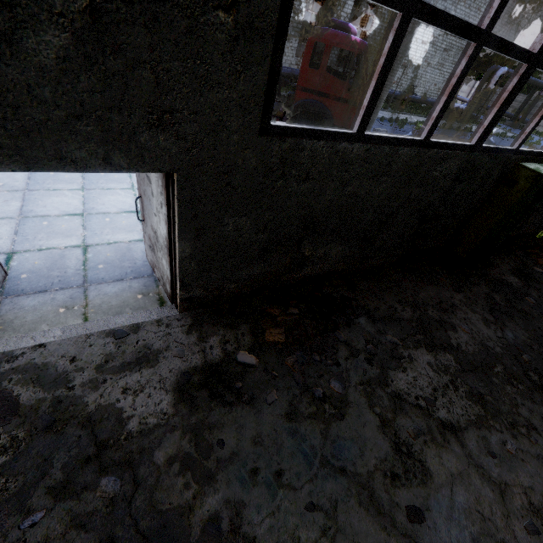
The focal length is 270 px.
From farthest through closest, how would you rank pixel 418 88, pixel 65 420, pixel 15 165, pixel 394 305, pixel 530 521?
pixel 418 88, pixel 394 305, pixel 530 521, pixel 65 420, pixel 15 165

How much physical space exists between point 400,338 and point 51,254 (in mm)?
6058

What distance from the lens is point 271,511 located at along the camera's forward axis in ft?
8.75

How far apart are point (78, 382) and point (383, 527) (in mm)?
3637

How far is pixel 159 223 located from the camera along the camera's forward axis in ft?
11.4

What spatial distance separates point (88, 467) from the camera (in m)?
2.62

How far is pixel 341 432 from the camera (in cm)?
334

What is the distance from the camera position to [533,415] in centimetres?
411

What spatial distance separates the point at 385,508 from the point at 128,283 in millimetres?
4496

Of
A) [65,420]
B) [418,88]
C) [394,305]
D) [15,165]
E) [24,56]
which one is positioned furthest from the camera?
[418,88]

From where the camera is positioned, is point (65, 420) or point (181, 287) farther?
point (181, 287)

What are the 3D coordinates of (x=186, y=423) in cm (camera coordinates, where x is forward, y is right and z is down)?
(305, -96, 171)

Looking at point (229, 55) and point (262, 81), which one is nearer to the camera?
point (229, 55)

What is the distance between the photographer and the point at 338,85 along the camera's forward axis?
851 centimetres

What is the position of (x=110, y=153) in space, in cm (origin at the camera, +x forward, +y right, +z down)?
(229, -136, -99)

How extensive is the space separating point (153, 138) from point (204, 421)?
9.76 ft

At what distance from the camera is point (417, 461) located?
10.8 ft

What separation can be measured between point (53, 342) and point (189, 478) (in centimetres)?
234

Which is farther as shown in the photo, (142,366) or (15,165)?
(142,366)

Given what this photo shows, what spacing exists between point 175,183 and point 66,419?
2.71 m

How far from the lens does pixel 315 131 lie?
3020 millimetres

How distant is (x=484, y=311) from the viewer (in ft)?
18.8

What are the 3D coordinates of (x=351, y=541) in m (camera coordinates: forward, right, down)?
(2.63, 0.78, 2.61)
